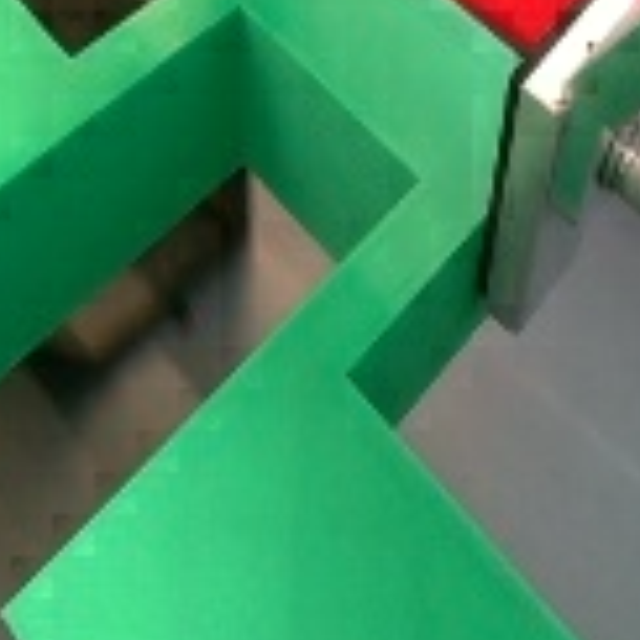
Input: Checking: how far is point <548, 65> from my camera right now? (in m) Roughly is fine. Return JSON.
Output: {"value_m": 0.12}
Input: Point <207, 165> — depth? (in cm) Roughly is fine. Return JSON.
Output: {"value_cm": 17}
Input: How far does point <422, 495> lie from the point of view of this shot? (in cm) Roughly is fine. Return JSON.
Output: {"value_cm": 11}
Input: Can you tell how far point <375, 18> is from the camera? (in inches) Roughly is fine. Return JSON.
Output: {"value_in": 6}
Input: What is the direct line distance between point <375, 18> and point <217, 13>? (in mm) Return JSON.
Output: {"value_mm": 30}
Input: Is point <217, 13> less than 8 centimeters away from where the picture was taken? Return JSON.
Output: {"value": false}
